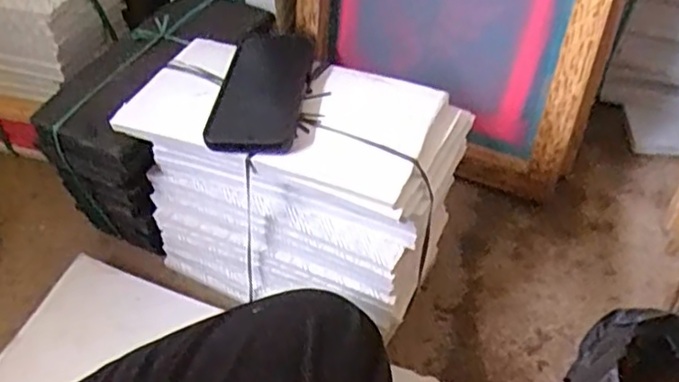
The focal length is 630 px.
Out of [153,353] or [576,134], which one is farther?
[576,134]

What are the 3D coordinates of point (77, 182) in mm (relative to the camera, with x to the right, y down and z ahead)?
(-295, -10, 715)

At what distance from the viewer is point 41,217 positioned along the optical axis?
0.805m

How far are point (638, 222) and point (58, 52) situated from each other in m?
0.700

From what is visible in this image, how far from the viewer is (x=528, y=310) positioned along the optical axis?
27.15 inches

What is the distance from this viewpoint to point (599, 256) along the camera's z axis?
72.2cm

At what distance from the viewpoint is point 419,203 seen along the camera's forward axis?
541 mm

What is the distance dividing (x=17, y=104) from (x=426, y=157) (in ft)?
1.798

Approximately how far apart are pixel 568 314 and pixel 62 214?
2.020 ft

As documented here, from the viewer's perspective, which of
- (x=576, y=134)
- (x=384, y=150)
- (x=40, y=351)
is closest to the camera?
(x=384, y=150)

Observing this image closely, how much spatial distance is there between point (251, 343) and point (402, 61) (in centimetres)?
40.4

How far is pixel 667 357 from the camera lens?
558 mm

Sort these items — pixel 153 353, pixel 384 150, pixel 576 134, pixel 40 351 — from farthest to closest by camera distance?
pixel 576 134
pixel 40 351
pixel 384 150
pixel 153 353

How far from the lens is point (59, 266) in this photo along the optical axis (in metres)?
0.756

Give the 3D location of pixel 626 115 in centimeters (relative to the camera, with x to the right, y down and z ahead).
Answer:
(36.7, -9.6, 81.2)

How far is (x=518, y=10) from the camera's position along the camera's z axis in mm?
707

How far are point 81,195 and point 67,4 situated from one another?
0.719ft

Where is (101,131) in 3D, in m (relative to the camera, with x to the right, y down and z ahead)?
(-0.235, -0.058, 0.625)

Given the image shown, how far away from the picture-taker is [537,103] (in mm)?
743

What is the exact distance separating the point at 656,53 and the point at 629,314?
1.276ft

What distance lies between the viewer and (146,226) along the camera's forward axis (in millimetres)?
738

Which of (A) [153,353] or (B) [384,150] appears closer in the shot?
(A) [153,353]

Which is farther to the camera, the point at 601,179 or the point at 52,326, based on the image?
the point at 601,179
